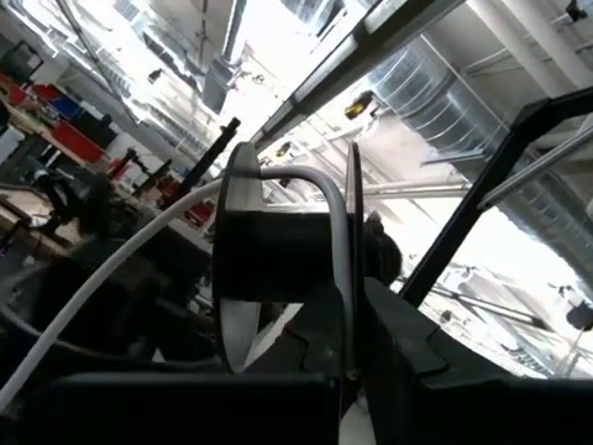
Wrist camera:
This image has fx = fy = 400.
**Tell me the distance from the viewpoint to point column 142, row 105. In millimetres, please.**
Roughly 5001 millimetres.

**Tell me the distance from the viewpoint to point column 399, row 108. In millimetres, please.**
Roughly 2790 millimetres.

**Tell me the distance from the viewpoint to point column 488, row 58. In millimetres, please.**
Roughly 2428 millimetres.

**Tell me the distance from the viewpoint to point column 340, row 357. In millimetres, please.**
Roughly 64 millimetres.

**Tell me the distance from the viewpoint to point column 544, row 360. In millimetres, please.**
Roughly 4235 millimetres.

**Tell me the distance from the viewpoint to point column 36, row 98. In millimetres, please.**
Roughly 4504 millimetres.

